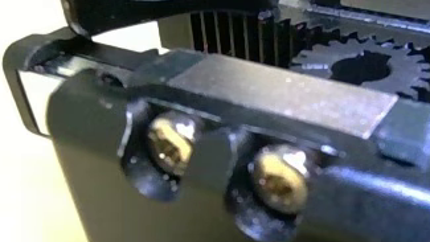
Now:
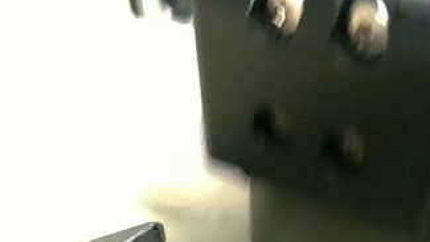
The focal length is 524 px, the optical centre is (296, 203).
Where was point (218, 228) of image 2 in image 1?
out of view
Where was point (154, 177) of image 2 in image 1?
out of view
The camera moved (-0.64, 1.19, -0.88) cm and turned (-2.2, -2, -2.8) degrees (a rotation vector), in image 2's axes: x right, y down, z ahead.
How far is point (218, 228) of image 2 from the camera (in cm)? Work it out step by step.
Same point in image 1: out of view, so can't triangulate
Depth by eye ≈ 11.8 cm
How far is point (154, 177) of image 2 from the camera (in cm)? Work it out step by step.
Same point in image 1: out of view, so can't triangulate
Depth by eye ≈ 13.0 cm
